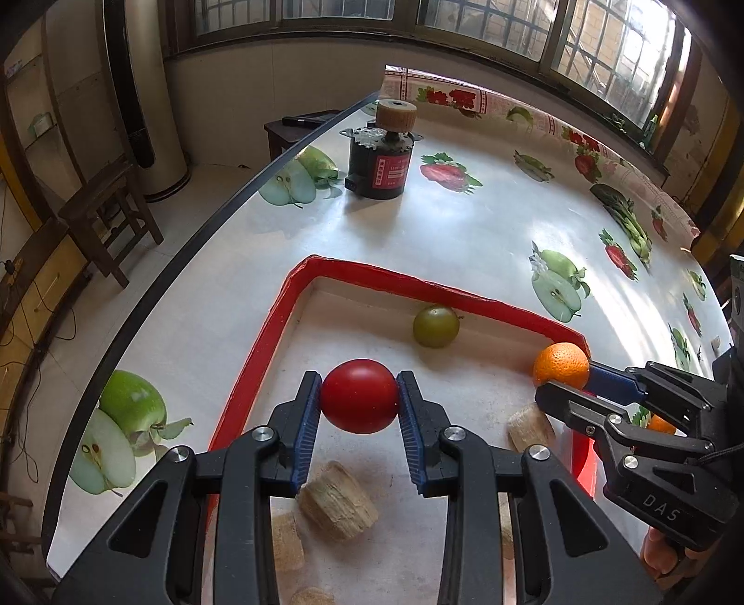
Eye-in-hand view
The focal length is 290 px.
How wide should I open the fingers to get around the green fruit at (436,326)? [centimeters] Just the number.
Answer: 2.9
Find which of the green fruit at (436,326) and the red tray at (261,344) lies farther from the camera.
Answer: green fruit
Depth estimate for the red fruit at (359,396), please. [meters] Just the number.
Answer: 0.105
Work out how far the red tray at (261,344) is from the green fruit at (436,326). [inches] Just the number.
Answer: 3.8
